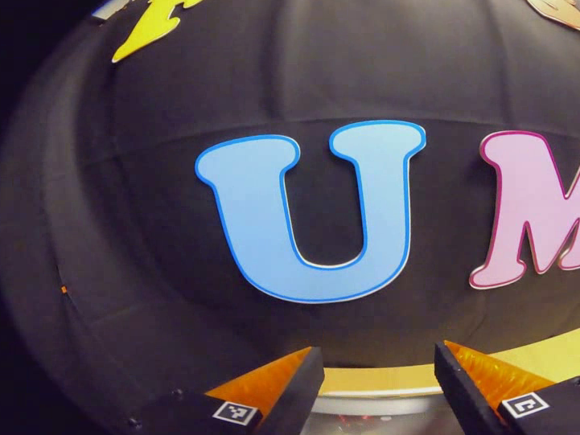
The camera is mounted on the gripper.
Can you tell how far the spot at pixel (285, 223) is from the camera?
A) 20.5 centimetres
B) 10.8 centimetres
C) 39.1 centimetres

C

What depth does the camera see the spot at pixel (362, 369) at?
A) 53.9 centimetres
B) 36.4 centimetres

A

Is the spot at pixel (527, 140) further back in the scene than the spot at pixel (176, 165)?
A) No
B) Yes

A

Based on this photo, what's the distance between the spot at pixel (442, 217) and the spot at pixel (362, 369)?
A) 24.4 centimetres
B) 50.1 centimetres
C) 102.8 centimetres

B

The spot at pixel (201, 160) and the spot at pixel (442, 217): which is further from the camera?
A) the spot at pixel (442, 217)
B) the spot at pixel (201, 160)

B

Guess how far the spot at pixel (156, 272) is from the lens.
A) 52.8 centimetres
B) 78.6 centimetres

A

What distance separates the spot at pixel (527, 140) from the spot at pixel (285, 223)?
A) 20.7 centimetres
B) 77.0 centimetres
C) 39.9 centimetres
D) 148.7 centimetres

C

